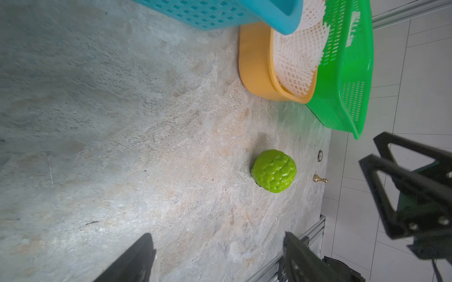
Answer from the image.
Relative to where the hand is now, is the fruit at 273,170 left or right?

right

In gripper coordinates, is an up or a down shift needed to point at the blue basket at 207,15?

up

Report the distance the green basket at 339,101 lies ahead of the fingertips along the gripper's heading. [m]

0.250

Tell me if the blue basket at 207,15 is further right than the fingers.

No

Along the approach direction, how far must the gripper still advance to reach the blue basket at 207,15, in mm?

127

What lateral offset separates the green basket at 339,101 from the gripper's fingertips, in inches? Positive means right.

+9.2

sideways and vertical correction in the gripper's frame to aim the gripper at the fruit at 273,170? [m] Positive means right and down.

+0.088, +0.059

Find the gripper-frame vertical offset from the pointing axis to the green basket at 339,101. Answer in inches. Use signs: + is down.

-1.0

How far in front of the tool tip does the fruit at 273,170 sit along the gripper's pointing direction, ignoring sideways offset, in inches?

5.9

